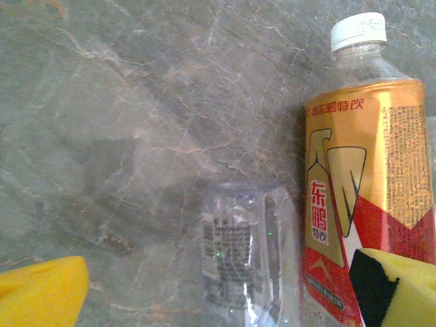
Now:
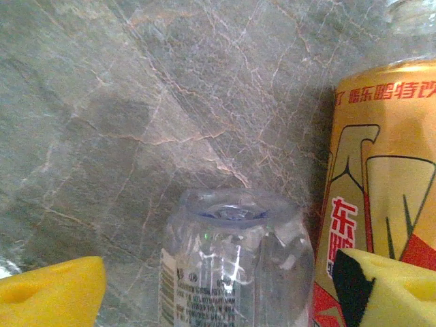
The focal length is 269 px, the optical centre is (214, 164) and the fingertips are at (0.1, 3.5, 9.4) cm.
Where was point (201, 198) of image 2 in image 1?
[220, 185]
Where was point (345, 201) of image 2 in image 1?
[318, 181]
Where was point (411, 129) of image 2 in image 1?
[348, 129]
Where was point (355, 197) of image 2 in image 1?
[323, 178]
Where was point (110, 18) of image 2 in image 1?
[155, 75]
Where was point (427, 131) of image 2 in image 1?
[358, 129]
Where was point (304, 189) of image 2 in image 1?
[291, 179]
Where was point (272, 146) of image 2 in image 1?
[265, 149]
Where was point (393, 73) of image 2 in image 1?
[335, 95]
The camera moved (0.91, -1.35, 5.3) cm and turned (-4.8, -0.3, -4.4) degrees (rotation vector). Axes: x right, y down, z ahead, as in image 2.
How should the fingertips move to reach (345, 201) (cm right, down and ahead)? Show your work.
Same point in image 1: (318, 181)
Lens distortion: small
Without the rotation = (318, 181) rotated by (4.8, 0.3, 4.4) degrees = (319, 166)
Shift in y = 166 - 201 = -35 px
Pixels from centre = 166 - 164 = 2 px
Depth = (focal length × move down - pixels from centre × move ahead) / shift = (269 × (-1.35) - 2 × 5.3) / (-35) = (-363.15 - 10.6) / (-35) = -373.75 / (-35) = 10.7 cm
Right of the camera = (x - centre x) × depth / focal length = (345 - 214) × 10.7 / 269 = 5.2 cm
Down from the camera = (y - centre y) × depth / focal length = (201 - 164) × 10.7 / 269 = 1.5 cm
From the fingertips = (right, down, depth) - fingertips = (5.2, 1.5, 10.7) - (0.1, 3.5, 9.4) = (5.1, -2.0, 1.3) cm
Between the fingers? no
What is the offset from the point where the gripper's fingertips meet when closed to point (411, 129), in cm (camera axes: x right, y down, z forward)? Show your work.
Same point in image 1: (348, 129)
Lens distortion: small
Without the rotation = (348, 129) rotated by (4.8, 0.3, 4.4) degrees = (355, 116)
Shift in x = 355 - 411 = -56 px
Pixels from centre = 355 - 214 = 141 px
Depth = (focal length × move right - pixels from centre × move ahead) / shift = (269 × 0.91 - 141 × 5.3) / (-56) = (244.79 - 747.3) / (-56) = -502.51 / (-56) = 9.0 cm
Right of the camera = (x - centre x) × depth / focal length = (411 - 214) × 9.0 / 269 = 6.6 cm
Down from the camera = (y - centre y) × depth / focal length = (129 - 164) × 9.0 / 269 = -1.2 cm
From the fingertips = (right, down, depth) - fingertips = (6.6, -1.2, 9.0) - (0.1, 3.5, 9.4) = (6.5, -4.7, -0.4) cm
Between the fingers? no
